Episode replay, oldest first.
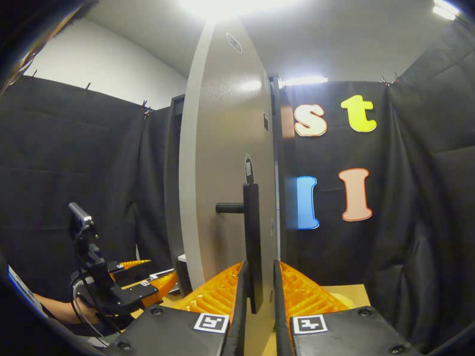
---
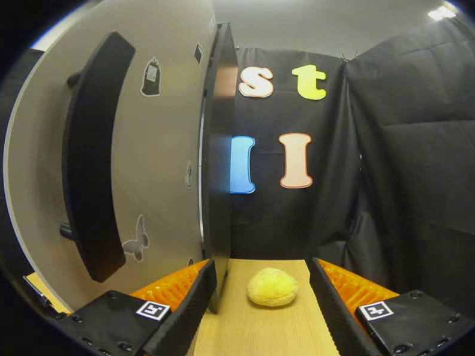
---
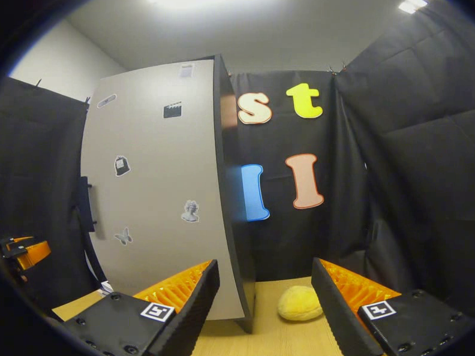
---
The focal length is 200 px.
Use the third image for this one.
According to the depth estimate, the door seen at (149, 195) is 36.9cm from the camera.
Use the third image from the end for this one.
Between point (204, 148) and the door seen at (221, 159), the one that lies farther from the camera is the door seen at (221, 159).
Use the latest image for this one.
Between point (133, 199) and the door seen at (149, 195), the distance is 4.3cm.
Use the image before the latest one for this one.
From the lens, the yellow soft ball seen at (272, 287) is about 43.4cm away.
